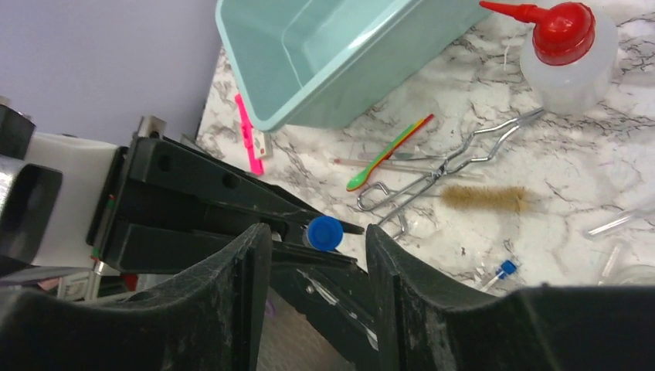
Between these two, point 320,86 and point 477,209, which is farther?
point 477,209

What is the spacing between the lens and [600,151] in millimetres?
300

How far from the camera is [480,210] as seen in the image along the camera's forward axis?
363mm

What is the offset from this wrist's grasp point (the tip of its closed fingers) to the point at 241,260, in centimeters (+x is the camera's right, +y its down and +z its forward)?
(-2.1, 0.3, -5.0)

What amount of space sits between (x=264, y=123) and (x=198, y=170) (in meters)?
0.209

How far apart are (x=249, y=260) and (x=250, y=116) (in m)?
0.297

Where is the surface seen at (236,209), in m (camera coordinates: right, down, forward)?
(-0.049, 0.011, 0.177)

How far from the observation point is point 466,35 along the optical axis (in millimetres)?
376

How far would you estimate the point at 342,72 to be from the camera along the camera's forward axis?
0.315 meters

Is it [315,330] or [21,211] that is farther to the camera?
[315,330]

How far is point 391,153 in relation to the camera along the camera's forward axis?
42.8cm

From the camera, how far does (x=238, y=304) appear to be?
0.095m

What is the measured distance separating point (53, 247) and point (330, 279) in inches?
14.81

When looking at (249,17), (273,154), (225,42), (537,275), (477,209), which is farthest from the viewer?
(273,154)

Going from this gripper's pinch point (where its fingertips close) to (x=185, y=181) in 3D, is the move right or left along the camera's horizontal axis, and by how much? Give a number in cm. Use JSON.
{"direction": "left", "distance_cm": 6.4}

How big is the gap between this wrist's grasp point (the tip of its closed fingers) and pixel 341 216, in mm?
331

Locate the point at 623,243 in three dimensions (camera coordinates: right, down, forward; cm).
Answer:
(25.6, 4.8, 28.8)

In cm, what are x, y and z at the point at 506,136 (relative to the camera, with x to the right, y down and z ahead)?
(17.8, -5.1, 33.4)

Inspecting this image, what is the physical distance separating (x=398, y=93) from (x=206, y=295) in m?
0.399

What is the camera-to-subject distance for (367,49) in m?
0.297

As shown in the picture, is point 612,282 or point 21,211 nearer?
point 21,211

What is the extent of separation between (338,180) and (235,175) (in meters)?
0.313

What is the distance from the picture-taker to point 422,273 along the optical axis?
0.287 feet

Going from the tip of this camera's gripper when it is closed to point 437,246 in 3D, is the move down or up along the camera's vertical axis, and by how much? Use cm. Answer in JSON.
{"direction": "down", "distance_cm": 5.0}

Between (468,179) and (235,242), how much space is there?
31.6cm

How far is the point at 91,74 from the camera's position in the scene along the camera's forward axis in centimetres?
58.3

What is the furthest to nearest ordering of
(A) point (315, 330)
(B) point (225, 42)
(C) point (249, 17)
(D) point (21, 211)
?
(A) point (315, 330)
(C) point (249, 17)
(B) point (225, 42)
(D) point (21, 211)
